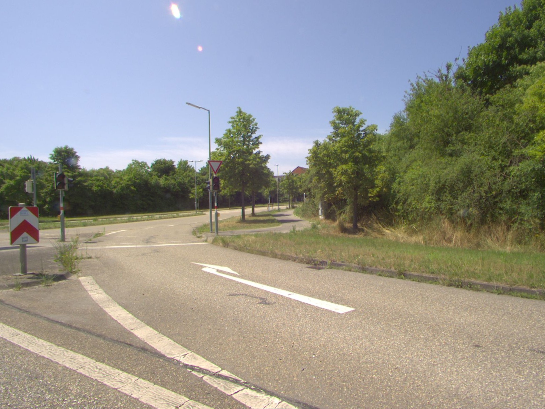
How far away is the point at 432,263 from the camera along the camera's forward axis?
26.4 ft

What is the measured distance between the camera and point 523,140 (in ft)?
42.6

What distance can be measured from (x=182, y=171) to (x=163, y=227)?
176 ft

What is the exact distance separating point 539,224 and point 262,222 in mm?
18885

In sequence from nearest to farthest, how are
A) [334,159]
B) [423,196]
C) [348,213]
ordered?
[423,196], [334,159], [348,213]

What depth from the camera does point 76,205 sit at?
190ft

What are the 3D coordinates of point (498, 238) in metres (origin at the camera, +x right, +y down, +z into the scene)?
(8.30, 1.20, 12.09)

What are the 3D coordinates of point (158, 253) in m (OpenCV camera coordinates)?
(-3.91, 1.62, 11.53)

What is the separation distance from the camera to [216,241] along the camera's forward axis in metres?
14.5

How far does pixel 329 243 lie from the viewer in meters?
12.3

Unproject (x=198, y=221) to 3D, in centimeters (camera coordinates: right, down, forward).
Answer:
(-750, 165, 3399)

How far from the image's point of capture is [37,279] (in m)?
6.80

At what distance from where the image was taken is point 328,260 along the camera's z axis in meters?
8.99

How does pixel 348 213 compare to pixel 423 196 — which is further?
pixel 348 213

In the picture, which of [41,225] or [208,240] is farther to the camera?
[208,240]

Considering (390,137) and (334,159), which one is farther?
(390,137)

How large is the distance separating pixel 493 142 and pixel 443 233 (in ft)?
13.6

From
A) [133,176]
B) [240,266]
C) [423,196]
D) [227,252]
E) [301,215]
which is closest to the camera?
[240,266]

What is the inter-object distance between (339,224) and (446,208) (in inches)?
229

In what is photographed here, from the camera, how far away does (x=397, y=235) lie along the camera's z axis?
14638mm

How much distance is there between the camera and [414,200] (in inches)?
620

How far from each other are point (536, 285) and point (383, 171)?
14.1m

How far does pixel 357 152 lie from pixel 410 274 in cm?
1033
